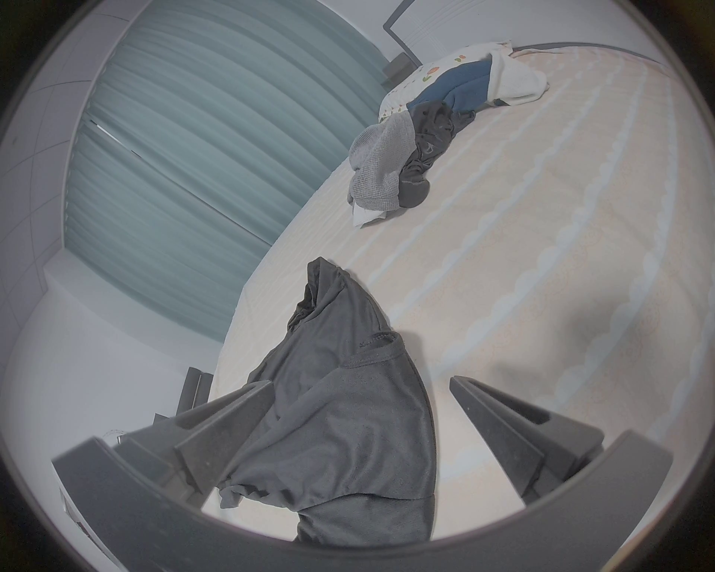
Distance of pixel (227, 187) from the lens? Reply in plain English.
It's 47.1 inches away.
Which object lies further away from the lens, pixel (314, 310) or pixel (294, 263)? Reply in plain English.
That's pixel (294, 263).
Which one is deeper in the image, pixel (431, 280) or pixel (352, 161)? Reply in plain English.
It would be pixel (352, 161).
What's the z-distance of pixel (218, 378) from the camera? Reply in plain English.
Estimated at 28.3 inches.
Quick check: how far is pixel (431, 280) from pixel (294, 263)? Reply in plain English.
~19.4 inches
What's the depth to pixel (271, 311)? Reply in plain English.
Looks like 21.2 inches.
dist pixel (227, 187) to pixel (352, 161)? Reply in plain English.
Somewhere around 55.0 inches.
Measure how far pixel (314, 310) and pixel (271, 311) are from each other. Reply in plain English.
Roughly 11.1 inches in a straight line.
